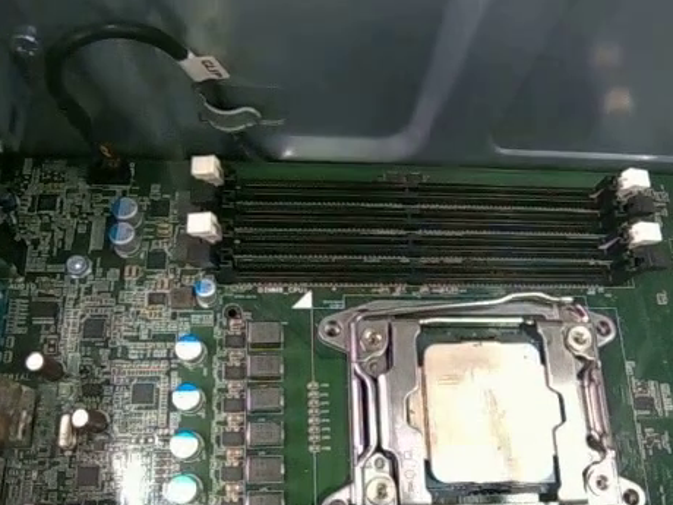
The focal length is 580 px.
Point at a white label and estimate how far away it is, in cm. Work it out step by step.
Position in the image: (204, 69)
Endpoints: (183, 68), (223, 68)
Apparent span = 223 - 183 = 40 px
Physical span ≈ 1.1 cm
Depth = focal length * physical span / apparent span = 580 * 1.1 / 40 = 15.9 cm
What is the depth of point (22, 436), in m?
0.169
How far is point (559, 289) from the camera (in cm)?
20.7
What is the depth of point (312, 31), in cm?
16.0
